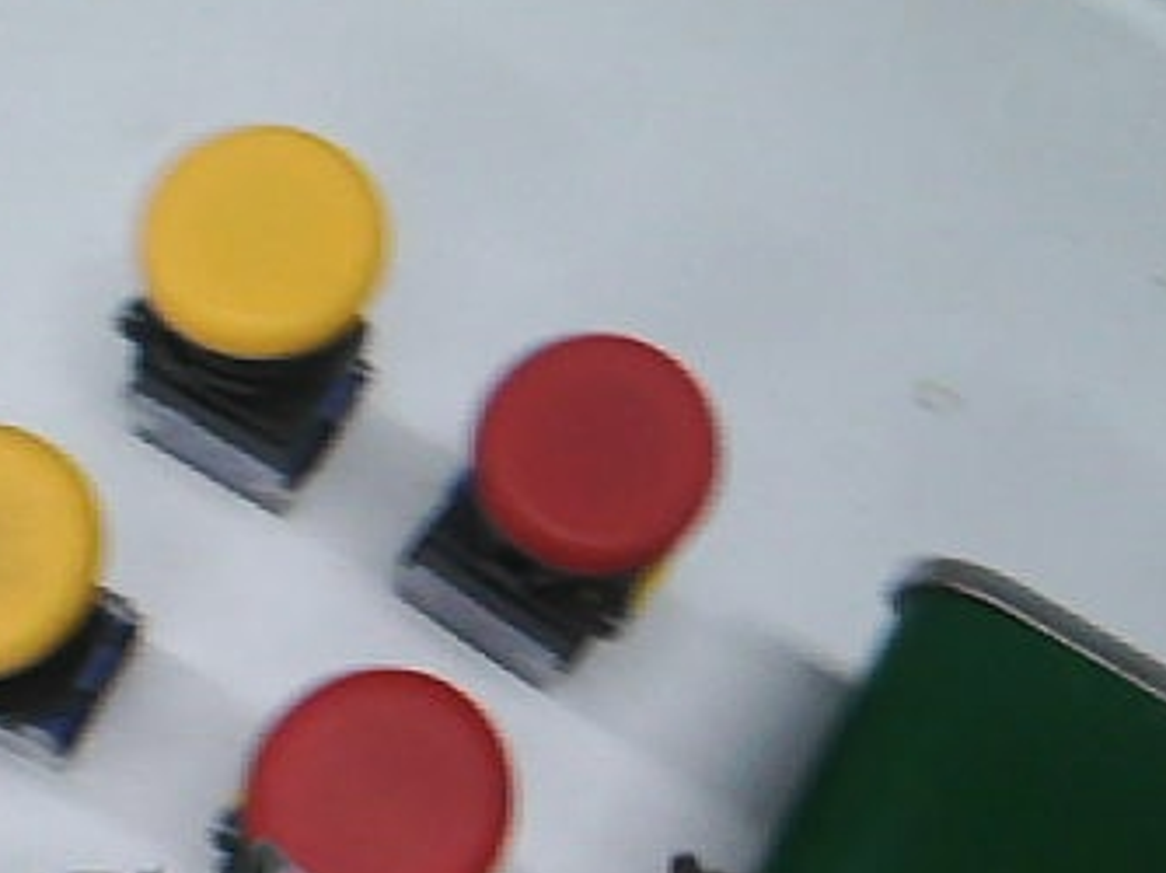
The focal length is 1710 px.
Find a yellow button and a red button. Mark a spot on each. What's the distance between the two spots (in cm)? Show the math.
Yellow button: pixel (267, 225), depth ≈ 25.7 cm
Red button: pixel (598, 434), depth ≈ 25.3 cm
Offset in the image plane ≈ 5.9 cm
Depth offset = 25.7 - 25.3 = 0.4 cm
Distance = sqrt(offset in the image plane^2 + depth offset^2) = sqrt(5.9^2 + 0.4^2) = 5.9 cm
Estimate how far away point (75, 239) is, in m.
0.34
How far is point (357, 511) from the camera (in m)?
0.33
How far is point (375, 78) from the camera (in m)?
0.35
